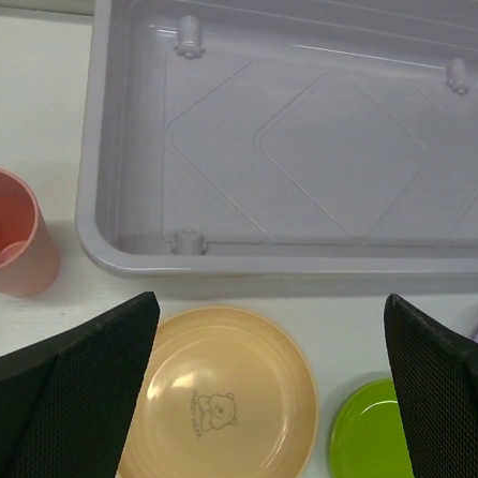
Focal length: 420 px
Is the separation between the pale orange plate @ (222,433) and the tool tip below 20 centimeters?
no
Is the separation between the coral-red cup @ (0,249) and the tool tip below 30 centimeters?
no
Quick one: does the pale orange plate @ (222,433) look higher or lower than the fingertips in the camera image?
lower
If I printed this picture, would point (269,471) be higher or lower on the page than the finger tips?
lower
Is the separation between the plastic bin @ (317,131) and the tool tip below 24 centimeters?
no
